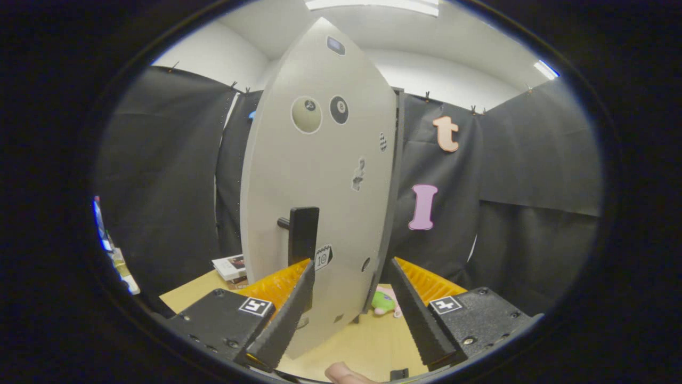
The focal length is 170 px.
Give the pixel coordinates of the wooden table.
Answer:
(367, 341)

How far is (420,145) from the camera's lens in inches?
30.61

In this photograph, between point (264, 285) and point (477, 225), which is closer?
point (264, 285)

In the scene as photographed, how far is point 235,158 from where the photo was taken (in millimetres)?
928

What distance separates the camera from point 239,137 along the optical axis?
926mm

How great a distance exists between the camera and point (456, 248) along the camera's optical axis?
0.74 meters

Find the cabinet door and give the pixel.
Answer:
(319, 176)

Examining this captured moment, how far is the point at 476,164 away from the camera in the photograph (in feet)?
2.38

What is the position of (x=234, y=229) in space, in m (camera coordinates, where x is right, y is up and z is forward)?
(-0.740, -0.272, 0.942)

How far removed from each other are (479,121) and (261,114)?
114.0 centimetres

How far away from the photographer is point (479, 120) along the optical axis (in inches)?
27.60

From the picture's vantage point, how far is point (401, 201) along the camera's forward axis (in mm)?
788

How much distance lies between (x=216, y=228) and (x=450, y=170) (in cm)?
152.0

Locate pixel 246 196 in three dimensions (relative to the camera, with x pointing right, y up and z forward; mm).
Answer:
(-78, -2, 120)

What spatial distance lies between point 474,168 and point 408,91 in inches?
27.21

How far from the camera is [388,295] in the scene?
557mm

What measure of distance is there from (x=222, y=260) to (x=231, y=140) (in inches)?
34.25

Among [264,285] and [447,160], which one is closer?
[264,285]
